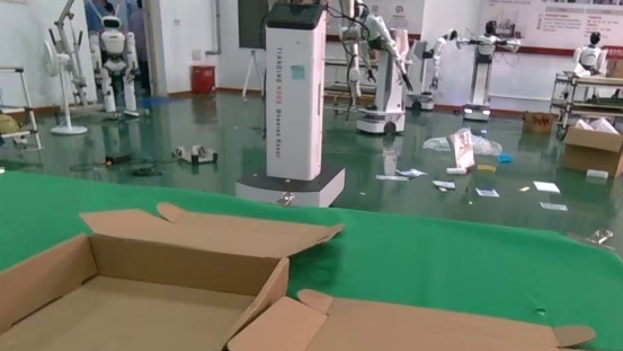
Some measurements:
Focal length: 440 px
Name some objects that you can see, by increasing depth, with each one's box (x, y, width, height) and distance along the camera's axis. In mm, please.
- metal cart: [0, 67, 42, 83], 4313 mm
- white standing fan: [43, 41, 45, 94], 4789 mm
- clear plastic bag: [422, 133, 80, 23], 5038 mm
- white humanoid robot: [89, 16, 51, 101], 5121 mm
- white humanoid robot: [573, 32, 34, 44], 6238 mm
- red trash bin: [192, 65, 23, 30], 6795 mm
- white humanoid robot: [456, 20, 64, 101], 6886 mm
- white humanoid robot: [408, 29, 51, 82], 7022 mm

